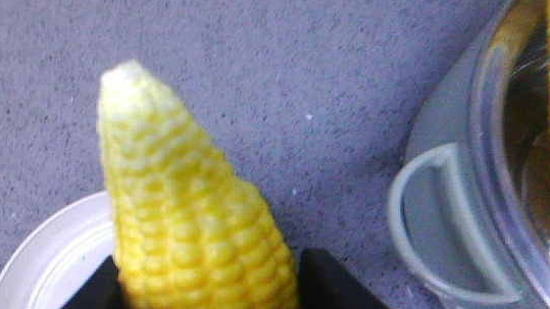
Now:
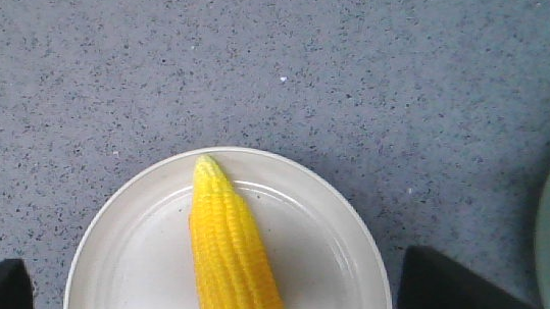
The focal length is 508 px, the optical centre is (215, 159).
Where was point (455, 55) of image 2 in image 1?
[314, 57]
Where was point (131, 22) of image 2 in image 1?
[9, 86]
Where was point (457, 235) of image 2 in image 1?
[343, 224]
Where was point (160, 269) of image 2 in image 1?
out of view
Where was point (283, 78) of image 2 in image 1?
hidden
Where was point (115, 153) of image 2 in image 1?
[13, 216]
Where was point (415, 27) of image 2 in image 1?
[274, 38]
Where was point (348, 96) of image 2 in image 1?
[224, 115]
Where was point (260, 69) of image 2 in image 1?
hidden
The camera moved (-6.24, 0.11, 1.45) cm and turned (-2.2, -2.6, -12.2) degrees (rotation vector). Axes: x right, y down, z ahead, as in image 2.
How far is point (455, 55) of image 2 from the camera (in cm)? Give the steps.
Match in image 1: (314, 57)
Lens distortion: small
Without the rotation = (314, 57) rotated by (2.2, 2.6, 12.2) degrees = (361, 62)
Parallax in x = 361 - 455 = -94 px
Pixels from centre = 361 - 215 = 146 px
Depth = (focal length · move right - pixels from centre · move ahead) / parallax = (508 · (-6.24) - 146 · 1.45) / (-94) = (-3169.92 - 211.7) / (-94) = -3381.62 / (-94) = 36.0 cm
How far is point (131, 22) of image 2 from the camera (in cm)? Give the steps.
Match in image 1: (9, 86)
Lens distortion: small
Without the rotation = (9, 86) rotated by (2.2, 2.6, 12.2) degrees = (56, 28)
Parallax in x = 56 - 131 = -75 px
Pixels from centre = 56 - 215 = -159 px
Depth = (focal length · move right - pixels from centre · move ahead) / parallax = (508 · (-6.24) - (-159) · 1.45) / (-75) = (-3169.92 - (-230.55)) / (-75) = -2939.37 / (-75) = 39.2 cm
